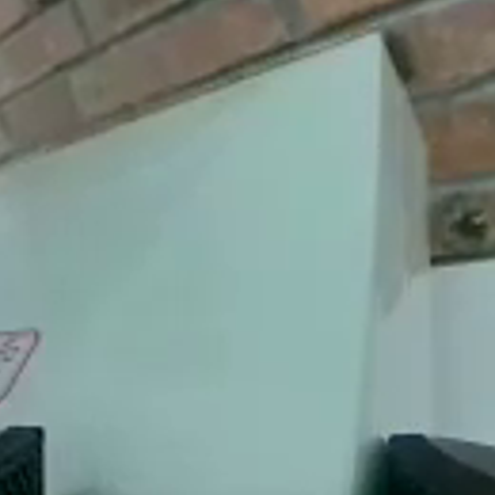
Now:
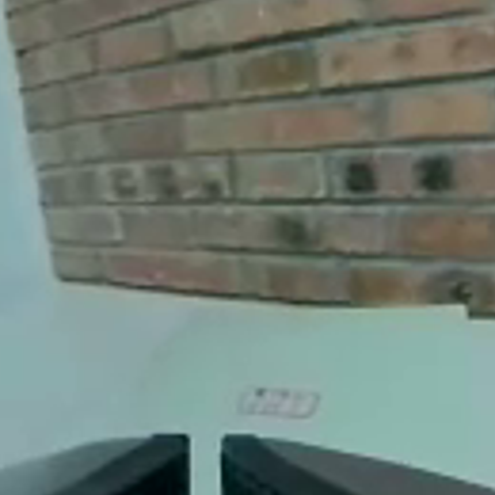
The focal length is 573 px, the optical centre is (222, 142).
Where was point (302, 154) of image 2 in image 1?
[208, 84]
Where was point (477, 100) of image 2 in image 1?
out of view
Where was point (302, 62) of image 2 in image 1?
out of view
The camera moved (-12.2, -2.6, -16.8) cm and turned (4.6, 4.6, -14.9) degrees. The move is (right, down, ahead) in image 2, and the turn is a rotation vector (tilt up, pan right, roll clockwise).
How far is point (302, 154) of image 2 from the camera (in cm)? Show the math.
In image 1: (208, 84)
Lens distortion: small
With the camera's turn undone = (208, 84) rotated by (-4.6, -4.6, 14.9) degrees = (172, 122)
Shift in x = 172 − 302 = -130 px
Pixels from centre = 172 − 222 = -50 px
Depth = (focal length × move right − pixels from centre × move ahead) ÷ shift = (573 × (-12.2) − (-50) × (-16.8)) ÷ (-130) = (-6990.6 − 840) ÷ (-130) = -7830.6 ÷ (-130) = 60.2 cm
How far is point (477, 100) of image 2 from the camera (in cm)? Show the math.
In image 1: out of view, so can't triangulate
Estimated depth ≈ 49.9 cm
